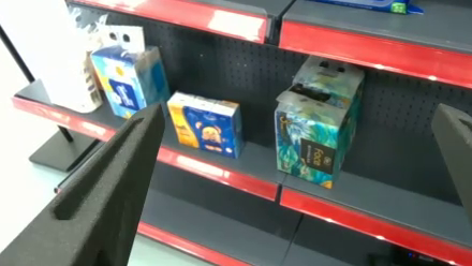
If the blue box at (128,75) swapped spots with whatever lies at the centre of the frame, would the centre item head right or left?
Left
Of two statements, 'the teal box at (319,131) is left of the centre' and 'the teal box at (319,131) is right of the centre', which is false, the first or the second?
The first
